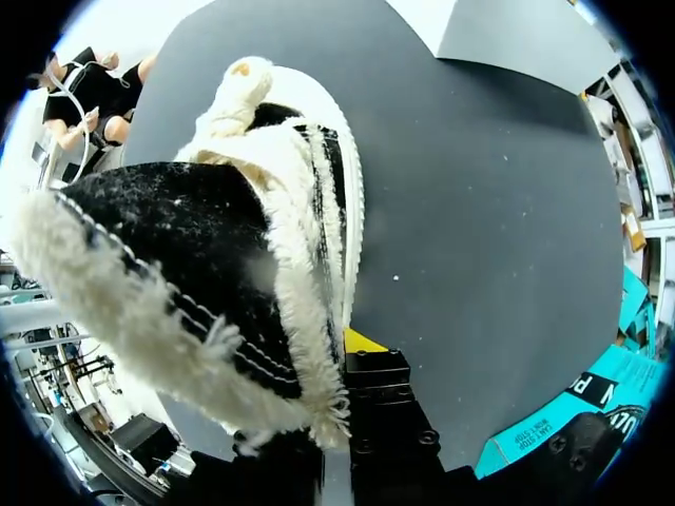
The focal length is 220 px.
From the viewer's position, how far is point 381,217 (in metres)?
0.139

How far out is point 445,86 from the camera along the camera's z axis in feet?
0.441

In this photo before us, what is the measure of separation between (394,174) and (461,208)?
0.169ft

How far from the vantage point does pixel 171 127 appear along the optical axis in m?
0.154

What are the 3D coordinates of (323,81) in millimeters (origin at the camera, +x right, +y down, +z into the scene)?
(-13, -136, 142)

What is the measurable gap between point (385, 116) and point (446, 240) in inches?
3.86

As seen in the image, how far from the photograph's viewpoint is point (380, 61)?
0.453 ft

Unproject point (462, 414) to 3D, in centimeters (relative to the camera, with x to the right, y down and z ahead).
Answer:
(10.7, 14.2, 13.2)

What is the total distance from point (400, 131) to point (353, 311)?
12.8 centimetres

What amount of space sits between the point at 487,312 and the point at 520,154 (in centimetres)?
13.5

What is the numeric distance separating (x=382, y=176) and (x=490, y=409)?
0.224m

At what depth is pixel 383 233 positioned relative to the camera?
0.139m

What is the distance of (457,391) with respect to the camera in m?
0.133

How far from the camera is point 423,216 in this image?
137 millimetres

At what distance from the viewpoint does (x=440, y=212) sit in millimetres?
136

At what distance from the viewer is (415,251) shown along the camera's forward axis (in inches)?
5.41

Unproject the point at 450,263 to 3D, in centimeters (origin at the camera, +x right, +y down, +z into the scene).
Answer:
(7.4, 0.8, 13.6)
